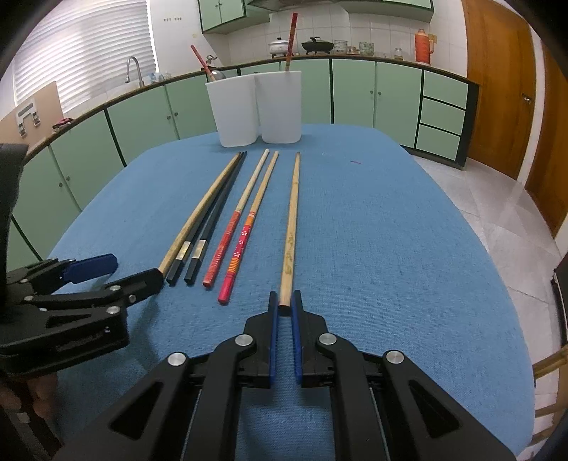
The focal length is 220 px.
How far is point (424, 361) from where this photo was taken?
89mm

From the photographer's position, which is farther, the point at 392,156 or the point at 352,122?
the point at 352,122

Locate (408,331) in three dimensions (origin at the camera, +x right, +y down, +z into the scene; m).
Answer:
(0.073, 0.053, 0.105)

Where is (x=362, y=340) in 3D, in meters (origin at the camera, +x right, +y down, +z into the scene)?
(0.044, 0.055, 0.106)

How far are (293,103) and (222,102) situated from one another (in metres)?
0.112

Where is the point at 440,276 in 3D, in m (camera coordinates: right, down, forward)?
(0.114, 0.026, 0.128)

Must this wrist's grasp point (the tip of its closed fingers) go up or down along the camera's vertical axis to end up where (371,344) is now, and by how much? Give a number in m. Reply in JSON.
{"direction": "down", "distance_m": 0.020}

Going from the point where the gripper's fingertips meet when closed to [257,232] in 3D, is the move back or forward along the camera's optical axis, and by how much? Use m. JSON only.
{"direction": "forward", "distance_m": 0.050}

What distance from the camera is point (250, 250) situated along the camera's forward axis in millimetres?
165

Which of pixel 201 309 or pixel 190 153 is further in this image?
pixel 190 153

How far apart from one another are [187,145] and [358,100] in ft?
5.230

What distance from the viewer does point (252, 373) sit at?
0.209ft

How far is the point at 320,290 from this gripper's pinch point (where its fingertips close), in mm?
23

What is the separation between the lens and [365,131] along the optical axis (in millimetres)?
372

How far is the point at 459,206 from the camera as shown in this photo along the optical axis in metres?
0.975

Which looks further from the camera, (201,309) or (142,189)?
(142,189)

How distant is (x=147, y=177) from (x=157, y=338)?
0.304 m

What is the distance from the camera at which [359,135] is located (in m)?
0.352

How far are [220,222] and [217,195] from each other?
4.8cm

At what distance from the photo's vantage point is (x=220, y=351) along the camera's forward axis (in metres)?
0.069

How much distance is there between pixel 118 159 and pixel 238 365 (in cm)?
158.5

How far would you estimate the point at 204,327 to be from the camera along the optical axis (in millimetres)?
121

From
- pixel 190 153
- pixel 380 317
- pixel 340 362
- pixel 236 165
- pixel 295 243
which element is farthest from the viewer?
pixel 190 153

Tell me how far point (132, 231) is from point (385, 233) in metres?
0.256

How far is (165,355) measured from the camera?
105 mm

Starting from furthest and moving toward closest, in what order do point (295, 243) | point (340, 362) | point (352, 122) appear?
1. point (352, 122)
2. point (295, 243)
3. point (340, 362)

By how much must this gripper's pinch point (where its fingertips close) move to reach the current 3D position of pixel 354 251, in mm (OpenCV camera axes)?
(50, -29, 26)
